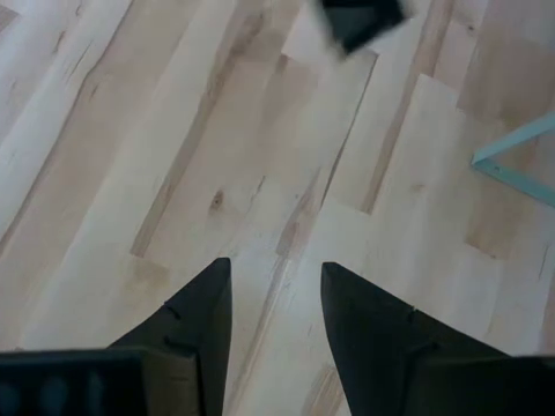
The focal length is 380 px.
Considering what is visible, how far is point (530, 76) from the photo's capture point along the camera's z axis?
400 millimetres

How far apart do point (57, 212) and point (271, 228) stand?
0.174 metres

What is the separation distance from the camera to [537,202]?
0.371m

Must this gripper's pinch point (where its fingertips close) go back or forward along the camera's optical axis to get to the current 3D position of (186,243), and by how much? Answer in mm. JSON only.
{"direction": "forward", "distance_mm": 191}

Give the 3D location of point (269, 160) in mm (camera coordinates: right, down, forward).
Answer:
(-7, -42, 329)

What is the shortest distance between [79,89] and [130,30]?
0.236ft

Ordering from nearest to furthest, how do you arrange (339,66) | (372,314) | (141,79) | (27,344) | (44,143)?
(372,314)
(27,344)
(44,143)
(141,79)
(339,66)

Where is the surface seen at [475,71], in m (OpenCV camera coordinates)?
(0.197, -0.137, 0.389)

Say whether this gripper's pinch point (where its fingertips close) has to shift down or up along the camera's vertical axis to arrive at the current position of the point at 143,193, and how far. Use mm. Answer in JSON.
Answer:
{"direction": "up", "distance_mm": 32}

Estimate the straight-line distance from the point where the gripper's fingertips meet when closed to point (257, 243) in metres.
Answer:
0.204

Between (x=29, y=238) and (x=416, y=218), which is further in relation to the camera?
(x=416, y=218)

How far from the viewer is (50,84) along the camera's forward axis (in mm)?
304

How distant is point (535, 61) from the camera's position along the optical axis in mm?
405

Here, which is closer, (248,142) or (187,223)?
(187,223)

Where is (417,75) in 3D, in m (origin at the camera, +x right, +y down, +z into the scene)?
(0.135, -0.128, 0.375)

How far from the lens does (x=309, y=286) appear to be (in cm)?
31.4

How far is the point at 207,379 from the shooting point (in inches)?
2.69

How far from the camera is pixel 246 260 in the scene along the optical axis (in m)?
0.308

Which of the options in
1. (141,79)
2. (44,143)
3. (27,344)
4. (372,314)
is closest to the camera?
(372,314)

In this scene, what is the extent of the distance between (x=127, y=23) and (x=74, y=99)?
8.7 cm

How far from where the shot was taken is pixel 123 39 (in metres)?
0.325

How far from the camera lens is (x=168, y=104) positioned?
1.055 feet

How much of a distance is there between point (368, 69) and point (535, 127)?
146 mm

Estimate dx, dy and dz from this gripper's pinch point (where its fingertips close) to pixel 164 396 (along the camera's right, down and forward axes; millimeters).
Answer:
(-14, 2, -67)

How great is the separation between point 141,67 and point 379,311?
32.0 cm

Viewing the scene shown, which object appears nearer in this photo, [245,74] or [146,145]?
[146,145]

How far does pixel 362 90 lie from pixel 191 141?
168mm
